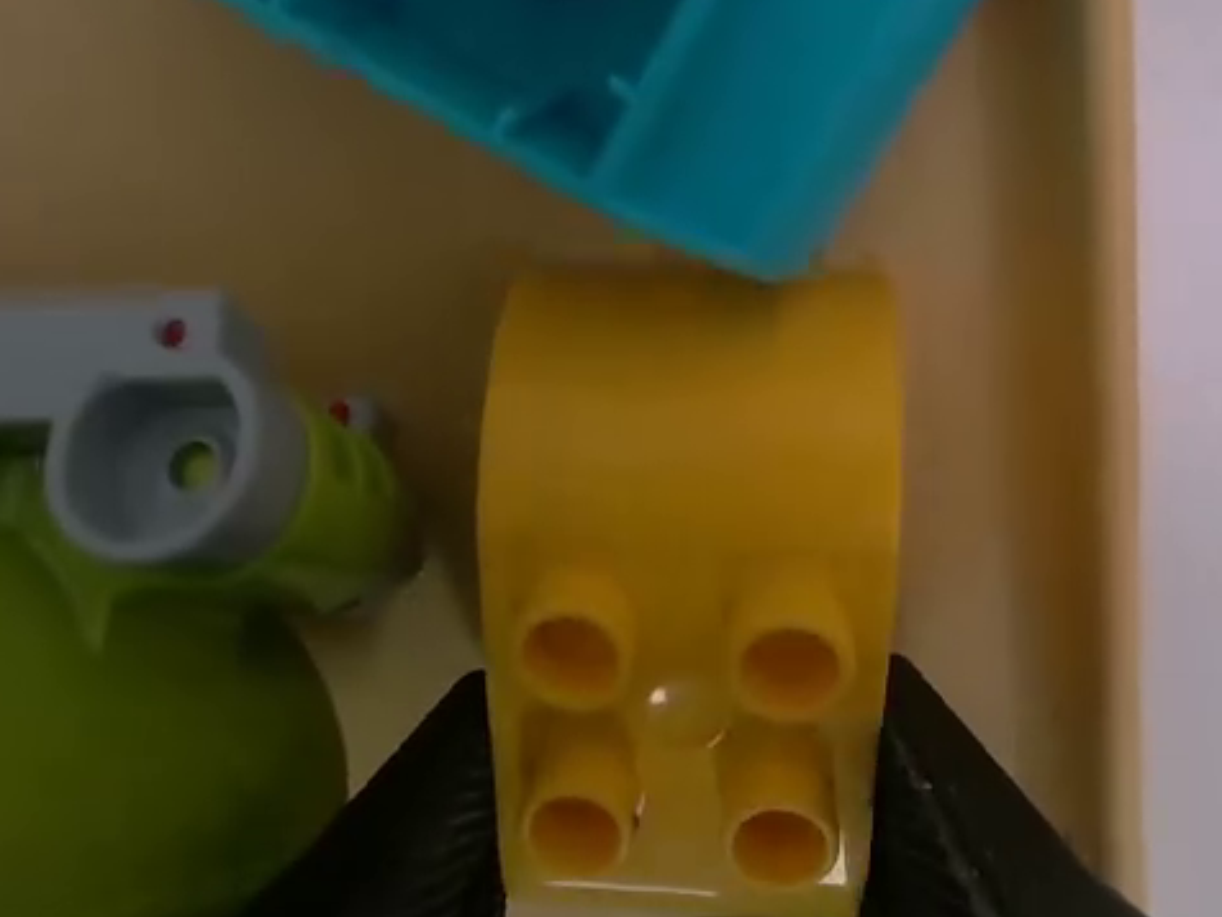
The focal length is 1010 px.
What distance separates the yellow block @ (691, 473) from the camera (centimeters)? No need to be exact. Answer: 7
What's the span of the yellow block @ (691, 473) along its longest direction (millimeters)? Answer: 53
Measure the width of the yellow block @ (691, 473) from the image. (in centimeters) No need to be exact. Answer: 3
